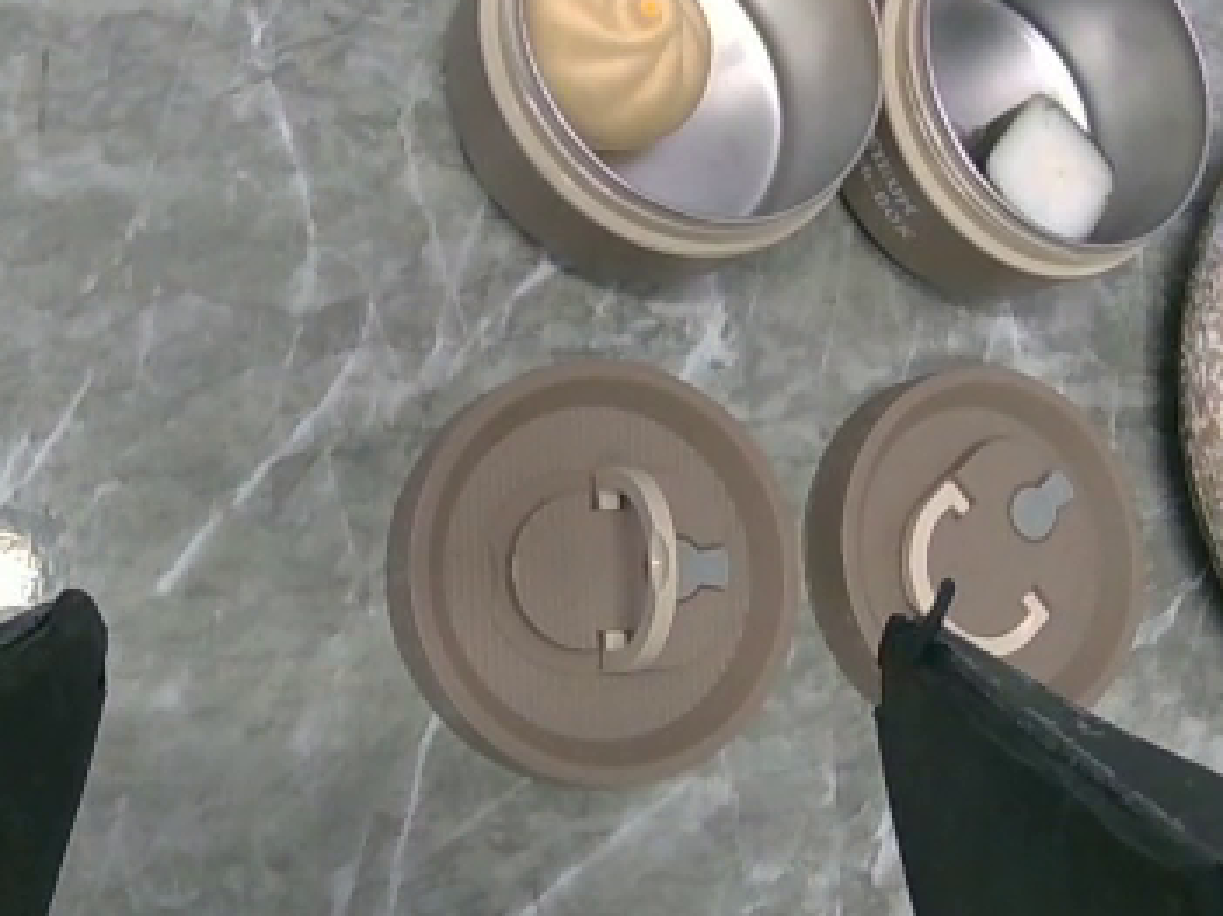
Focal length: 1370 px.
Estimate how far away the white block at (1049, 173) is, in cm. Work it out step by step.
Actual span: about 4.1 cm
Edge pixels: (1005, 129), (1096, 220)
Span in pixels = sqrt((1096 - 1005)^2 + (220 - 129)^2) = 129 px
Distance from the camera = focal length * actual span / span in pixels = 1370 * 4.1 / 129 = 43.5 cm
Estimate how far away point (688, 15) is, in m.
0.37
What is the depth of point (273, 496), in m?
0.35
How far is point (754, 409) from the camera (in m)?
0.41
